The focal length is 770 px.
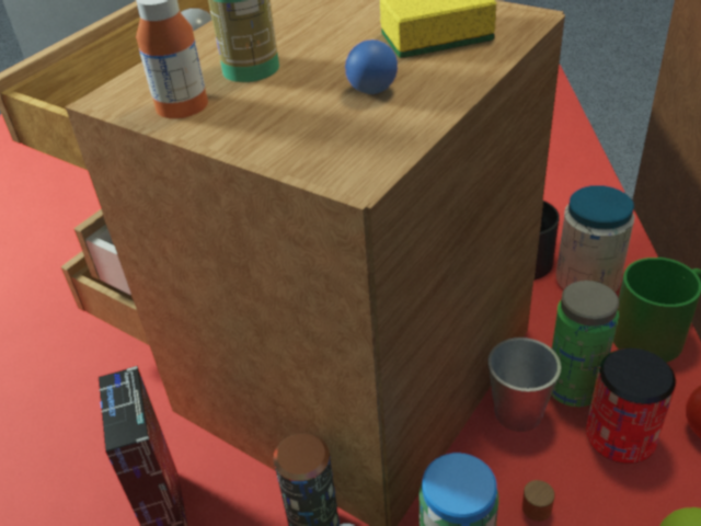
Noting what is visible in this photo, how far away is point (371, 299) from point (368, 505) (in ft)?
0.973

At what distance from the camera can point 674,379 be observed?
0.786 meters

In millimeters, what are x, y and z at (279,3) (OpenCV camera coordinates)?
(-73, -268, 791)

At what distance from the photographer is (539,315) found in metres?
1.016

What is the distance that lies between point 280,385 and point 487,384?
11.70 inches

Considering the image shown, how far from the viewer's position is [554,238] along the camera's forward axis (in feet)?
3.400

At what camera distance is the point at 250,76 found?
0.662 metres

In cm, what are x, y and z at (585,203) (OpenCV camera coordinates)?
(29.4, -7.5, 97.2)

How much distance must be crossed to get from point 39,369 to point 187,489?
0.973 feet

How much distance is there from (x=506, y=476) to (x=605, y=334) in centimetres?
18.5

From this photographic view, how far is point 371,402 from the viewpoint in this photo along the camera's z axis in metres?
0.655

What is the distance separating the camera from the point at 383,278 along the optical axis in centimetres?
57.3

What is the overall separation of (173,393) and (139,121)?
15.13 inches

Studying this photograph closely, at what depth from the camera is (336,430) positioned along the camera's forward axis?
28.36 inches

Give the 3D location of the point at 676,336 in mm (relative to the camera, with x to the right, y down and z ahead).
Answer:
(381, 87, 913)

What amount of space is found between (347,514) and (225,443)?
0.173 metres

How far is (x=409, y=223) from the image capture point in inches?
22.75

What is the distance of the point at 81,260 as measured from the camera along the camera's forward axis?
2.990 feet
